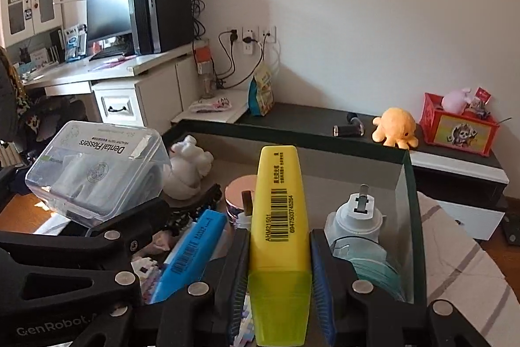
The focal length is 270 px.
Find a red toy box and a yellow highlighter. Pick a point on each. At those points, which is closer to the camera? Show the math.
Red toy box: pixel (471, 133), depth ≈ 89.4 cm
Yellow highlighter: pixel (278, 260), depth ≈ 10.0 cm
Compare the depths: 10.0 < 89.4
Closer: yellow highlighter
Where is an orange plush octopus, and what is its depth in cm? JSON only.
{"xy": [396, 125], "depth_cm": 92.0}
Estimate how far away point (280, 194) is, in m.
0.127
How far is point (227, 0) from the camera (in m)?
1.100
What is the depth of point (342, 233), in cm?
18.4
